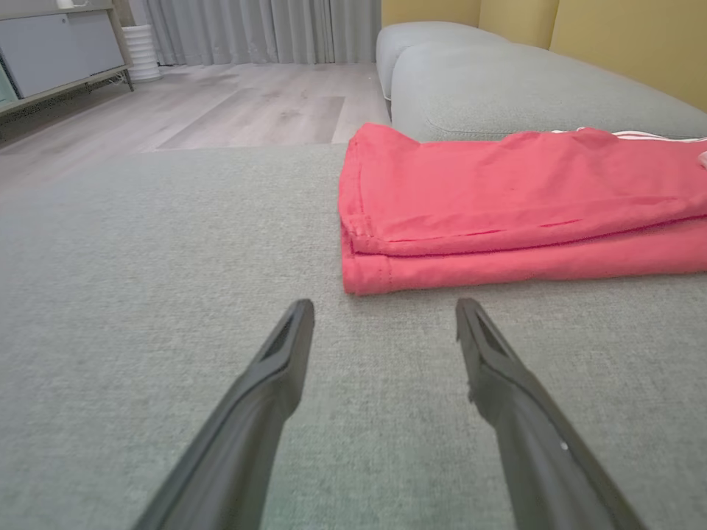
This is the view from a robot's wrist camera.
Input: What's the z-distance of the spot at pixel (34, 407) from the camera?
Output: 15.5 cm
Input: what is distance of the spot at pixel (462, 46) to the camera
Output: 111.1 cm
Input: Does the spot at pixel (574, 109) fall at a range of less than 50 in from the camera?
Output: yes
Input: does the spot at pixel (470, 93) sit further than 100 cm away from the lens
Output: no
